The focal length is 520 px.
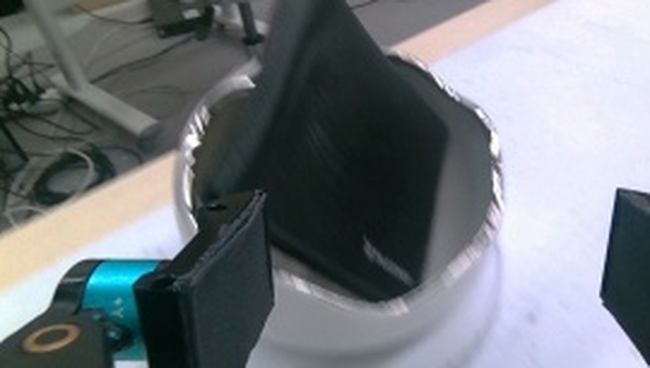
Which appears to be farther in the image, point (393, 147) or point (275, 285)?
point (393, 147)

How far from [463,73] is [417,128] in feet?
0.719

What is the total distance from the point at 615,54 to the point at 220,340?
1.500 ft

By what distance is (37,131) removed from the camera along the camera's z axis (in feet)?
5.338

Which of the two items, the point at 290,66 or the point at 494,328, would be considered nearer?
the point at 290,66

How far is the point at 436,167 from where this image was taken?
0.238 metres

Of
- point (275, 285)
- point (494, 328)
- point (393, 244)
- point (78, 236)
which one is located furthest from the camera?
point (78, 236)

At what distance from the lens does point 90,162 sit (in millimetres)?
1453

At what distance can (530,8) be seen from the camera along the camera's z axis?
0.536m

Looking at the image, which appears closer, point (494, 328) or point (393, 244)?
point (393, 244)

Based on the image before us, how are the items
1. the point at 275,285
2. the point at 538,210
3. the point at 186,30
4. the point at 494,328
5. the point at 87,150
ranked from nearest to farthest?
1. the point at 275,285
2. the point at 494,328
3. the point at 538,210
4. the point at 87,150
5. the point at 186,30

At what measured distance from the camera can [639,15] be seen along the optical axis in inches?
18.76

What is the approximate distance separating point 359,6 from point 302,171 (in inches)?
76.23

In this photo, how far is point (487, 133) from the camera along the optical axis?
220 millimetres

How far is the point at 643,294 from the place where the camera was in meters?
0.086

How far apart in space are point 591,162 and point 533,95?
0.088 meters

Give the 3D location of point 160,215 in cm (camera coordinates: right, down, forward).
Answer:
(-10.1, 2.0, 34.1)

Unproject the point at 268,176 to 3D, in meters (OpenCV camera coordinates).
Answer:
(-0.017, -0.002, 0.167)

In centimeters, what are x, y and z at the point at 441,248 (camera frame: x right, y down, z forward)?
(5.2, 2.9, 22.7)

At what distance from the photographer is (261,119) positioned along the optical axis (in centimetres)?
16.9

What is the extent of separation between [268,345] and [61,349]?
0.183 meters

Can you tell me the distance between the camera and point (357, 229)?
0.196 meters

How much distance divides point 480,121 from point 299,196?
0.312 ft
